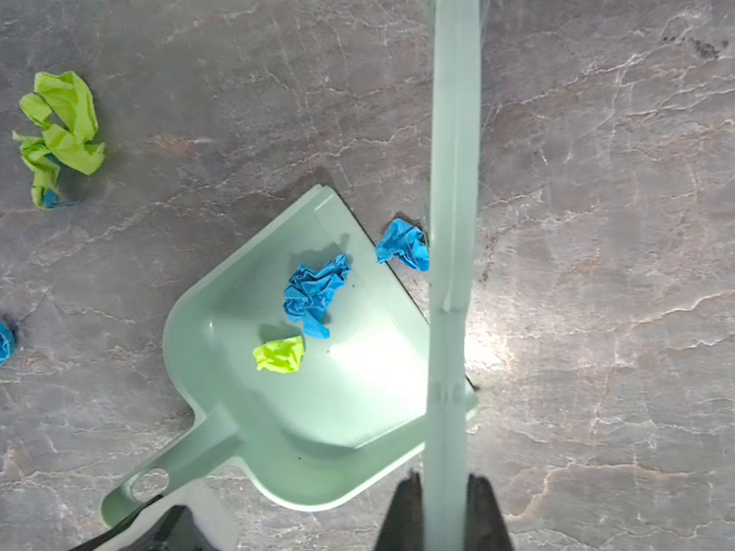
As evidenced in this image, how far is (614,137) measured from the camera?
205mm

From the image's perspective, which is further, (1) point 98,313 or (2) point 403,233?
(1) point 98,313

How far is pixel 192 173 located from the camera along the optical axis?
0.271m

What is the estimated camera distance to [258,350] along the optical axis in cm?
29.1

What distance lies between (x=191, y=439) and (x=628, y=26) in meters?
0.299

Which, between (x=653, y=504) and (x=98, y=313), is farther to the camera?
(x=98, y=313)

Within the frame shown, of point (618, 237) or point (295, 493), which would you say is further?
point (295, 493)

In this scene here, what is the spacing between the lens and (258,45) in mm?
239

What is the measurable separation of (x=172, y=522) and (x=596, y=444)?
211mm

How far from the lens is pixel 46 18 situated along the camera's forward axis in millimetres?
266

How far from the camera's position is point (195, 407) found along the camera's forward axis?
289 millimetres

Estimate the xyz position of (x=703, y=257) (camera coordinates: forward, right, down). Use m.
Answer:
(0.210, 0.166, -0.008)

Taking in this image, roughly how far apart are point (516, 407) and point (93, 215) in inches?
10.45

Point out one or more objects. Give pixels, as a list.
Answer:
- brush (454, 162)

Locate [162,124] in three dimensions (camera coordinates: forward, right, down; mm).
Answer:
(267, -108, -77)

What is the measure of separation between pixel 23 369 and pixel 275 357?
0.184 meters

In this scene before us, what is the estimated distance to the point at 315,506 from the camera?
291 millimetres

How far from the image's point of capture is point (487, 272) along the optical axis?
24.3 cm
